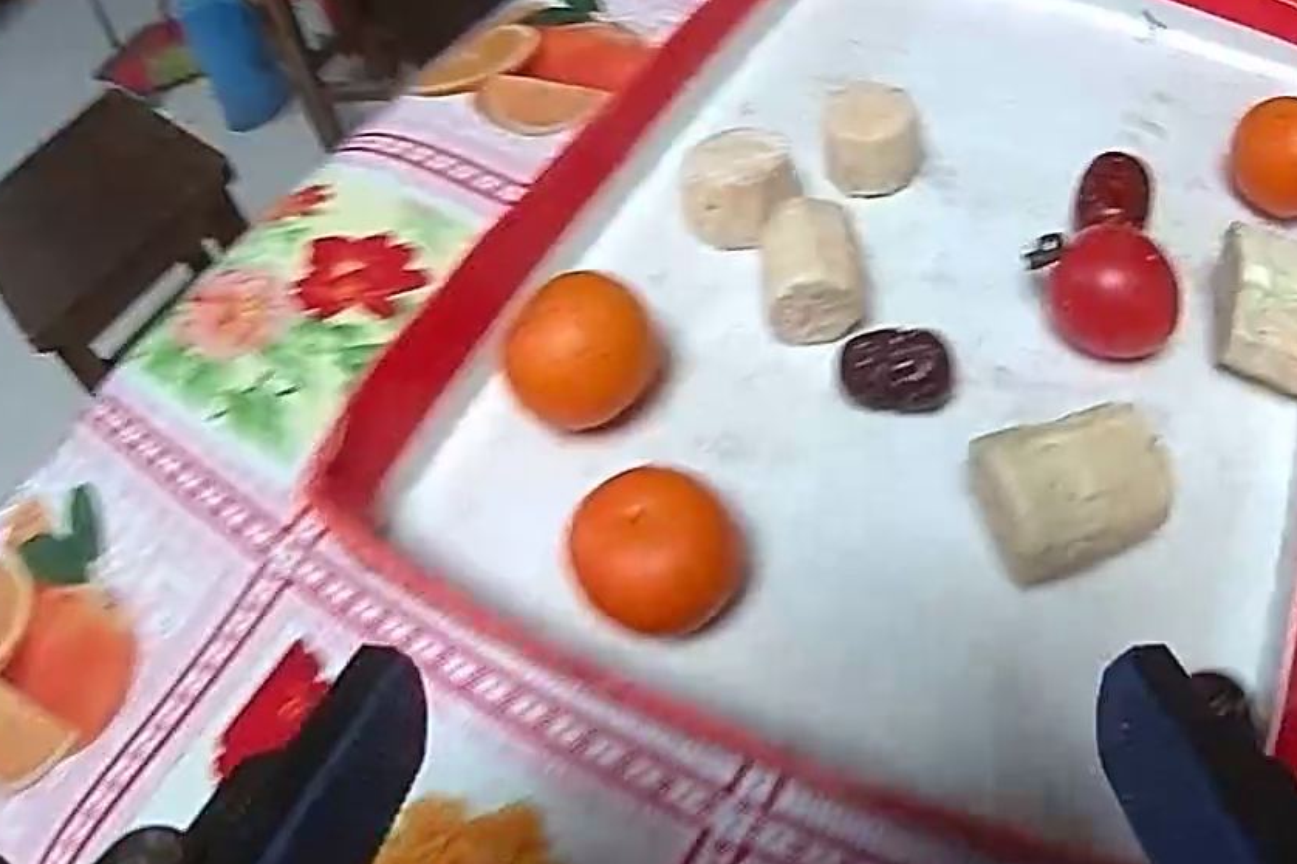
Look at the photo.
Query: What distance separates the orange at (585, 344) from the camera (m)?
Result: 0.20 meters
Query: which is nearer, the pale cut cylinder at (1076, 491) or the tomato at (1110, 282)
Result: the pale cut cylinder
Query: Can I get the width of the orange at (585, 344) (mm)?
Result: 34 millimeters
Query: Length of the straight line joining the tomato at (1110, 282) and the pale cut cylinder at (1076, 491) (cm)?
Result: 6 centimeters
